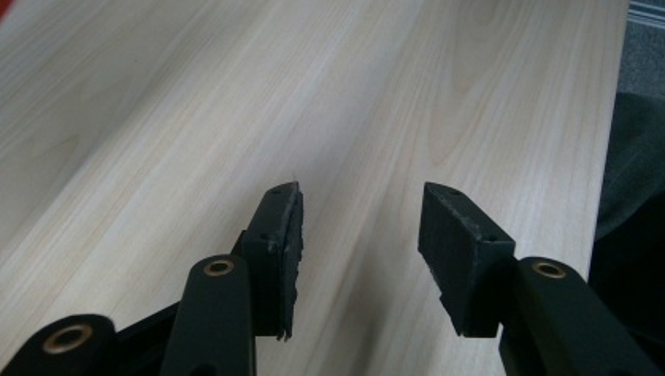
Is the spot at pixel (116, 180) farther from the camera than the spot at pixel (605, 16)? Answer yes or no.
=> No
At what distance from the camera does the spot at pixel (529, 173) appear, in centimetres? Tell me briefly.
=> It's about 15.3 centimeters away.
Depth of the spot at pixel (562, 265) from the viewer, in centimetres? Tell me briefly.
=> I'd say 7.0 centimeters.
